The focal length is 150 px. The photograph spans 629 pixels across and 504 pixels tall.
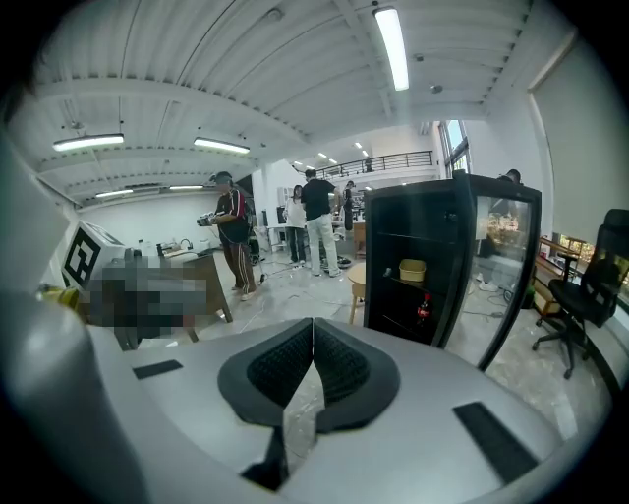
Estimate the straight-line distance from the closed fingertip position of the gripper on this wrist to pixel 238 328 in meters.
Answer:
1.47

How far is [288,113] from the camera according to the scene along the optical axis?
204.9cm

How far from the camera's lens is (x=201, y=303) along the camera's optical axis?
1.11 metres

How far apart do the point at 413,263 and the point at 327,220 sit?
1.47m

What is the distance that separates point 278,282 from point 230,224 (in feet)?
3.37

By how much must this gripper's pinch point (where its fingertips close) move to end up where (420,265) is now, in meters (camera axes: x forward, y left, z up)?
(0.496, -0.489, -0.023)

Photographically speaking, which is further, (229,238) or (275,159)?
(275,159)

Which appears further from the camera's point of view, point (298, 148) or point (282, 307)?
point (298, 148)

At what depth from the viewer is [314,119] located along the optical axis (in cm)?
232.1

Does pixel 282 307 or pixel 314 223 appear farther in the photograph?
pixel 314 223

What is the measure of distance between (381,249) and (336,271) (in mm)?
1536

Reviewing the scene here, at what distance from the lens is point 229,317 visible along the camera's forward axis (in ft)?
4.17

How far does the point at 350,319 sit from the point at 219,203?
1.89m

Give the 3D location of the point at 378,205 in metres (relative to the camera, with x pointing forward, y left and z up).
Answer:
(0.546, -0.248, 0.171)

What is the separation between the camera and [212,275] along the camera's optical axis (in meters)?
1.19

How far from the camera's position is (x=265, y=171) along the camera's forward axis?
3.61 metres

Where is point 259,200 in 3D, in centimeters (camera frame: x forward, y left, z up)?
(406.8, 162.3, 140.9)

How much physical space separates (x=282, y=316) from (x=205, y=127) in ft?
10.65

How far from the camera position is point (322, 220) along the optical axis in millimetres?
1984

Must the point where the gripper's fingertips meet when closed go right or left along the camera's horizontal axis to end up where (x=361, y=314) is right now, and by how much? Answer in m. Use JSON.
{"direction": "right", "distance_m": 0.422}

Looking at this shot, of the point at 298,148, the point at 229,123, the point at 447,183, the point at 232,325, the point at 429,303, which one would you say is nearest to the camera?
the point at 447,183

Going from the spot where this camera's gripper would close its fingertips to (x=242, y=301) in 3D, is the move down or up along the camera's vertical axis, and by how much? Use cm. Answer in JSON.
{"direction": "down", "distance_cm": 58.9}

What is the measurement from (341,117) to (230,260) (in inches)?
125.12

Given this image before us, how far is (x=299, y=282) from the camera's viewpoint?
206.3 centimetres

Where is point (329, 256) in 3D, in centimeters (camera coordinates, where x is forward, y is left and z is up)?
(207.0, -19.6, -10.8)

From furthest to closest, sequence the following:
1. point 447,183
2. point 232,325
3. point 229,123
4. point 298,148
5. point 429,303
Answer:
point 298,148, point 229,123, point 232,325, point 429,303, point 447,183

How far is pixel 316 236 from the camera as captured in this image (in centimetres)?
210.2
